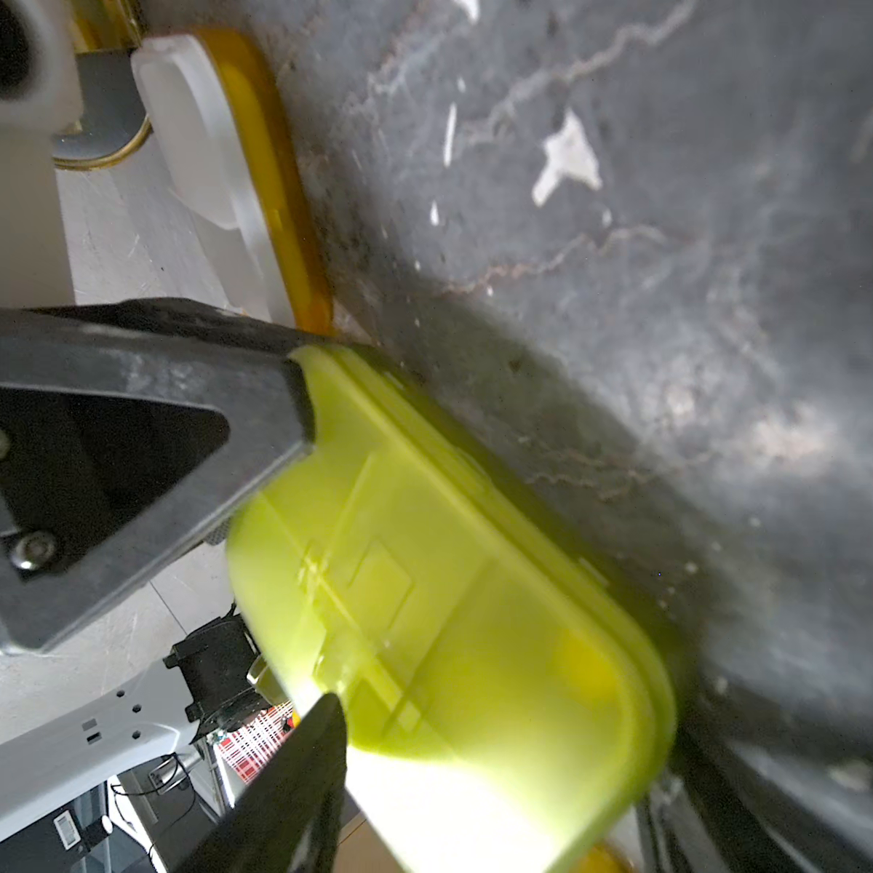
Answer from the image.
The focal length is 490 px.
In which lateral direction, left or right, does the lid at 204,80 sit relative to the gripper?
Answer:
Left
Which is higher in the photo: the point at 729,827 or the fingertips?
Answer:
The fingertips
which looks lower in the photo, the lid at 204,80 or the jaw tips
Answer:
The jaw tips
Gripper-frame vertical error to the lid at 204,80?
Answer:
Up 10.5 cm
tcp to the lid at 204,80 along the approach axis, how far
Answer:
6.3 cm
